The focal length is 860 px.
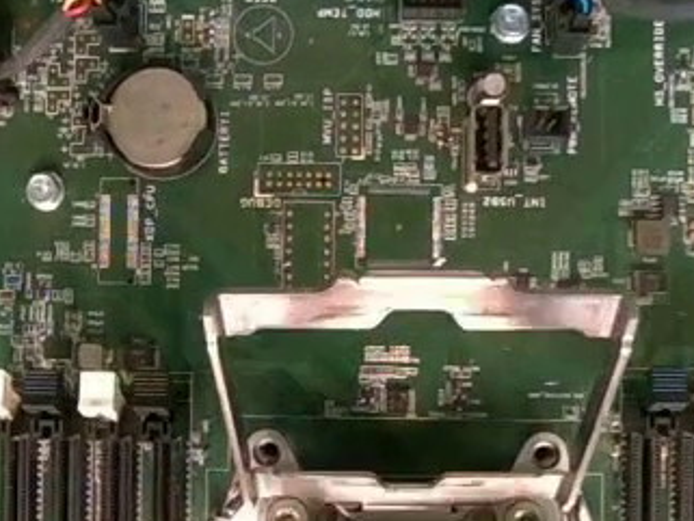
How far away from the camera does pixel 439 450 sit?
0.169 meters

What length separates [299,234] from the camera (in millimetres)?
175

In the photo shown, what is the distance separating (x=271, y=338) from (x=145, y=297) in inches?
1.06

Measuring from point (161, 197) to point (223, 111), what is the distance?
2.2cm

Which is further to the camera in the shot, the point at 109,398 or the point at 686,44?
the point at 686,44

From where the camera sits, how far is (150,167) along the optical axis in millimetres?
173

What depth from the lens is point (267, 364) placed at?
17.3cm

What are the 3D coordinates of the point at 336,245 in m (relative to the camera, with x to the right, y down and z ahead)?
(-0.002, -0.003, 0.174)

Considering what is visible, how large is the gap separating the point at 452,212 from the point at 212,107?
0.175ft

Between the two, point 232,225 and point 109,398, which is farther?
point 232,225

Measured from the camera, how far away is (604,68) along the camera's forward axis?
17.6 centimetres

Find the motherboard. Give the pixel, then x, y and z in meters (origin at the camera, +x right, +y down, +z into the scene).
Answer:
[336, 72], at (-0.002, -0.038, 0.178)

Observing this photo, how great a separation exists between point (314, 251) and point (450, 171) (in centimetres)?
3.2

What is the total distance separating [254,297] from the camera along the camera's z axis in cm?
11.9

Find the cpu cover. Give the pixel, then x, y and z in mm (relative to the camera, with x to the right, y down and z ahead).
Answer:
[420,305], at (10, 6, 119)

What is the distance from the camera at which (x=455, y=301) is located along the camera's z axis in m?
0.118

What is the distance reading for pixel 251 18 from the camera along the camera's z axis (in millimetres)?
180

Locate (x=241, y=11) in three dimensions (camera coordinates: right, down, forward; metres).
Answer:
(-0.022, -0.051, 0.180)
